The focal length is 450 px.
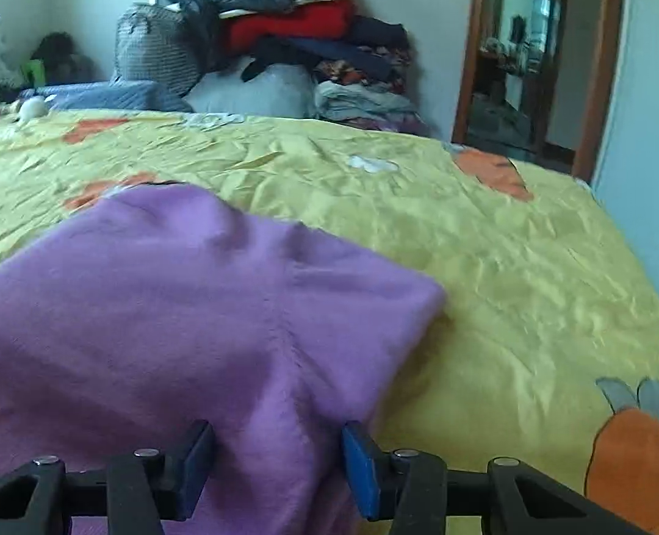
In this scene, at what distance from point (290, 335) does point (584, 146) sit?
1308mm

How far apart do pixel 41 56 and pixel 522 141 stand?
3753 mm

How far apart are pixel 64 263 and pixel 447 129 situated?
2.322 metres

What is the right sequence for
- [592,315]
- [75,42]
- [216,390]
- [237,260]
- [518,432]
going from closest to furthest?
1. [216,390]
2. [518,432]
3. [237,260]
4. [592,315]
5. [75,42]

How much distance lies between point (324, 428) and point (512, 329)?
0.504ft

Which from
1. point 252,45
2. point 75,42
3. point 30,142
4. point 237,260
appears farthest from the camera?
point 75,42

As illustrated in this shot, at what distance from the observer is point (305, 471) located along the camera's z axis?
4.89 inches

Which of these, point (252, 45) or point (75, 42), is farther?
point (75, 42)

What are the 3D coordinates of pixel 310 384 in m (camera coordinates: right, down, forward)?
(-0.007, 0.043, 0.164)

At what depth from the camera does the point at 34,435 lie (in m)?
0.133

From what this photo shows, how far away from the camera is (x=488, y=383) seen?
213 millimetres

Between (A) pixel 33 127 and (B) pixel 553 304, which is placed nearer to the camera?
(B) pixel 553 304

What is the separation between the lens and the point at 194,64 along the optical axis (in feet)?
6.082

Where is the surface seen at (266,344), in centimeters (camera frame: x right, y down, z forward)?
(-2.5, 3.1, 18.2)

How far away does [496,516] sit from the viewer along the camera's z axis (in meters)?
0.071

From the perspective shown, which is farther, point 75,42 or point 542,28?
point 542,28

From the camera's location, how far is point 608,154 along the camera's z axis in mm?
1085

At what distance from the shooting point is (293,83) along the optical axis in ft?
6.117

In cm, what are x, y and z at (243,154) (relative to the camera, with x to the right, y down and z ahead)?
(-9.6, -13.1, 50.6)

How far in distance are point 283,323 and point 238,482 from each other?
0.267 ft

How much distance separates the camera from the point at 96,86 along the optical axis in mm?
973

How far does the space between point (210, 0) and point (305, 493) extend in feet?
6.892

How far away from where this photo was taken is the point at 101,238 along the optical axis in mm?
242
